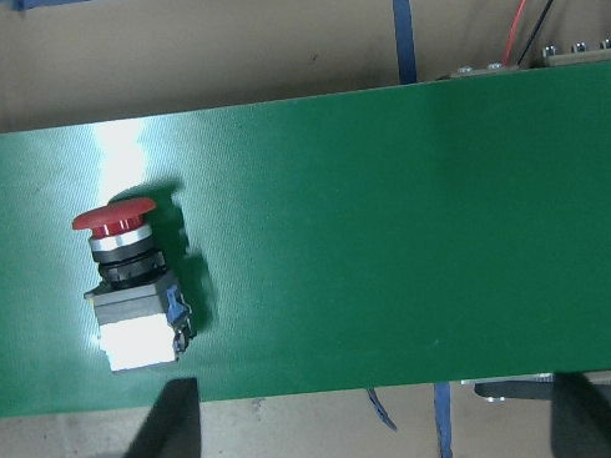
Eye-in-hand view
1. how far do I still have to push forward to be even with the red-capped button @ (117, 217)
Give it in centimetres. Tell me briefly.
I'd say 11.9 cm.
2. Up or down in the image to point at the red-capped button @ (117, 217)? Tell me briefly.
Go up to aim at the red-capped button @ (117, 217).
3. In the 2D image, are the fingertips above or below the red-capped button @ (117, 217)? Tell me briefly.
In the 2D image, the fingertips are below the red-capped button @ (117, 217).
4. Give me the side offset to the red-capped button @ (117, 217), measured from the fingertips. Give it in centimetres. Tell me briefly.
11.3 cm to the left, approximately.
